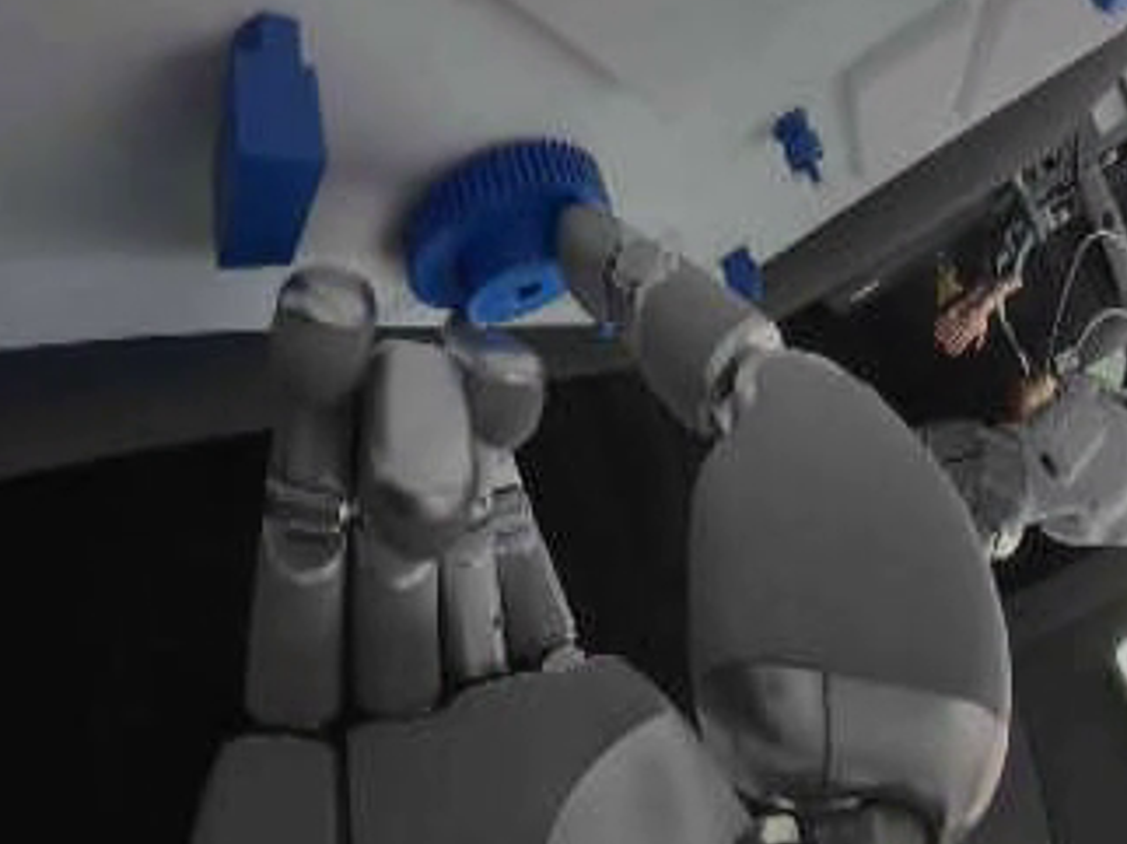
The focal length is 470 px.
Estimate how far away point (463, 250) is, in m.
0.122
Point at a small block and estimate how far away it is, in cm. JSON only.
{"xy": [271, 138], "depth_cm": 4.9}
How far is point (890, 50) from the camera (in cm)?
12.2
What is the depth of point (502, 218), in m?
0.117
